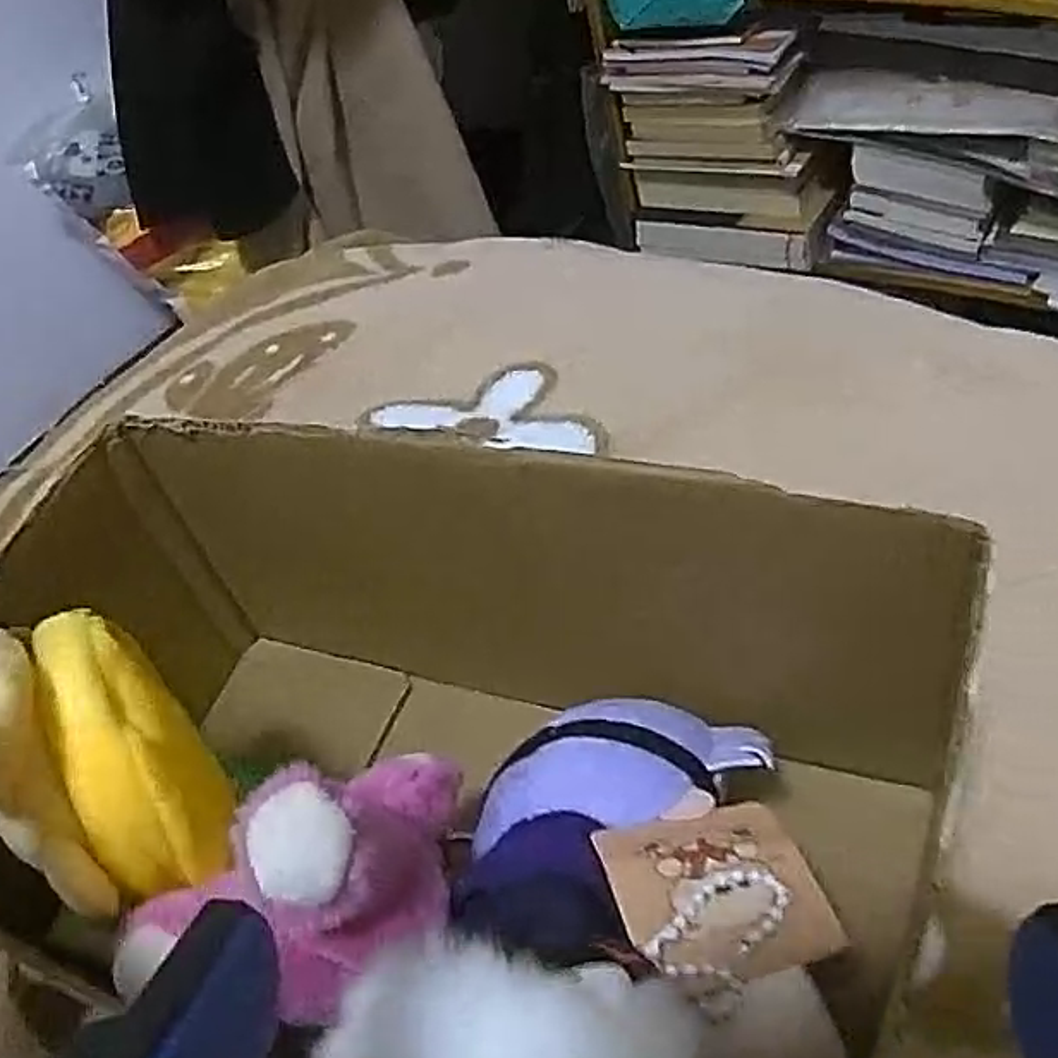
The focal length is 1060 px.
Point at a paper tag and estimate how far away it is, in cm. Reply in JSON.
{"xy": [718, 897], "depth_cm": 20.4}
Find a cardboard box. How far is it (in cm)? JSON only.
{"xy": [337, 601], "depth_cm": 31.1}
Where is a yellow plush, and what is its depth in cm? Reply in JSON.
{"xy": [98, 780], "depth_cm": 20.0}
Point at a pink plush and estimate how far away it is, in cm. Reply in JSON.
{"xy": [337, 866], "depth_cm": 17.6}
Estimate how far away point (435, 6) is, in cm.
100.1
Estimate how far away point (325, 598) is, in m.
0.31
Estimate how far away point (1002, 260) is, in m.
1.01
